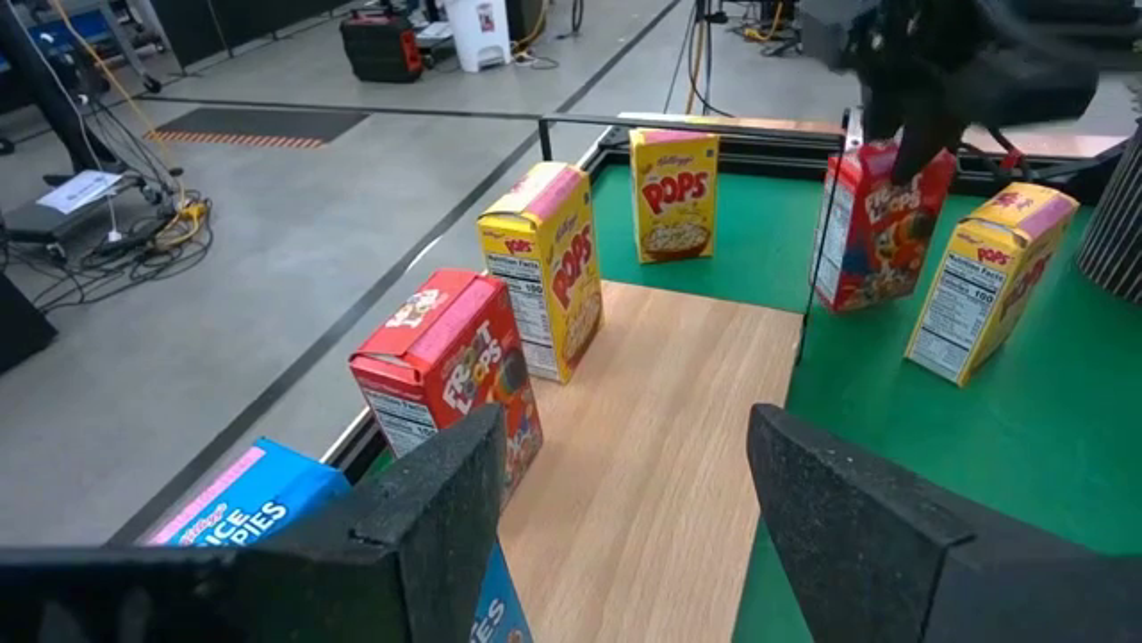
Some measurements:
how long is the yellow carton at pixel (1005, 240)
Answer in a sentence. -> I'd say 13.7 cm.
At what distance from the camera does the yellow carton at pixel (1005, 240) appear? Tell me briefly. -> Maybe 34.2 cm.
How much distance separates the camera from the blue cereal box at pixel (275, 484)? Tell me briefly. -> About 19.8 cm from the camera.
